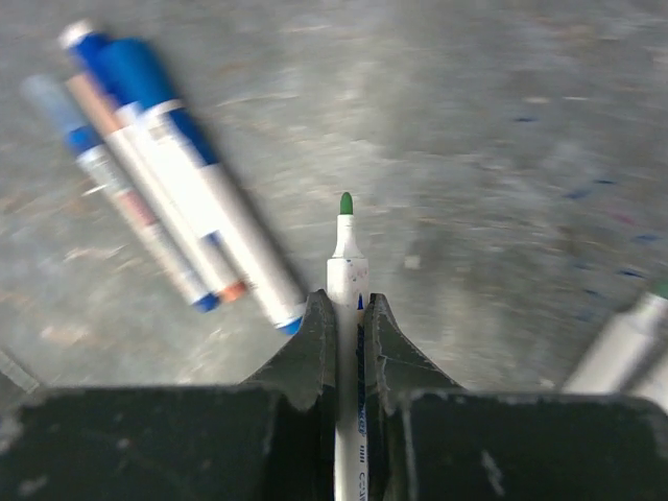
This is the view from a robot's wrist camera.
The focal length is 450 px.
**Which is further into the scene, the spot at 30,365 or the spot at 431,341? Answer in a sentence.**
From the camera's viewpoint, the farther of the spot at 30,365 and the spot at 431,341 is the spot at 30,365.

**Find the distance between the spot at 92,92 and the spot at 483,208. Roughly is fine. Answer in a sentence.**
Measured point to point, the spot at 92,92 and the spot at 483,208 are 18 cm apart.

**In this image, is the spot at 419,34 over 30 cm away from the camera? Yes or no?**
No.

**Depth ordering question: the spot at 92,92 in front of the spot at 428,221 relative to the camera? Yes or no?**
No.

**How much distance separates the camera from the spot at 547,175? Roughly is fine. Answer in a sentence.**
The spot at 547,175 lies at roughly 15 cm from the camera.

